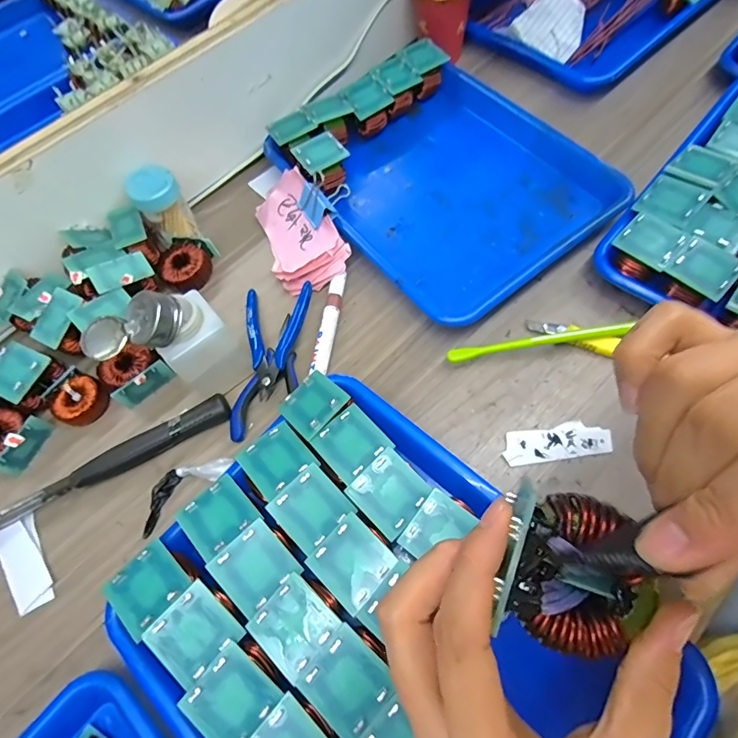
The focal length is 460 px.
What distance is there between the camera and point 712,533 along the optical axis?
0.11 metres

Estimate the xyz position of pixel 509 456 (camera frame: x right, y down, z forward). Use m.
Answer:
(0.112, 0.069, 0.364)

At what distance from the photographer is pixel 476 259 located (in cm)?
45.2

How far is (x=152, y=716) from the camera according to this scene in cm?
28.8

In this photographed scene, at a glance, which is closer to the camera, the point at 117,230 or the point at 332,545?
the point at 332,545

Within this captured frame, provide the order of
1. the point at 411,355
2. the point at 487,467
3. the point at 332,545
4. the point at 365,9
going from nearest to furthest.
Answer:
the point at 332,545 < the point at 487,467 < the point at 411,355 < the point at 365,9

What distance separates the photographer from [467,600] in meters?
0.13

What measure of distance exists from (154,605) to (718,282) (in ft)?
1.56

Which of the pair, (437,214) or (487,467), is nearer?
(487,467)

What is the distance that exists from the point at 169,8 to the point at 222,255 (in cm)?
45.7

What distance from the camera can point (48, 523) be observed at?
372mm

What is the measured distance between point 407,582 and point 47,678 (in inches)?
13.40

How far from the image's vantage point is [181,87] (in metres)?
0.44

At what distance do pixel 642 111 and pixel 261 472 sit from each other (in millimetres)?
625

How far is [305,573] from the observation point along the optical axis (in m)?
0.30

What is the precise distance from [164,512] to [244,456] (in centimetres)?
10.1

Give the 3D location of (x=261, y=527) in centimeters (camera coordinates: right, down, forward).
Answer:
(-7.3, 10.8, 30.9)

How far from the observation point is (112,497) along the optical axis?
1.242ft

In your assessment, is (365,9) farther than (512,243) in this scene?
Yes

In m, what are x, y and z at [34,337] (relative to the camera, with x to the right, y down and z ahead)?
(-0.292, -0.028, 0.399)

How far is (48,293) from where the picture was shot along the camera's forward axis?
1.340ft

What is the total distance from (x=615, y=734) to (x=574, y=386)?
0.954ft

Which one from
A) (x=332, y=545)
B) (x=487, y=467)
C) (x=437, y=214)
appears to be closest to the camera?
(x=332, y=545)
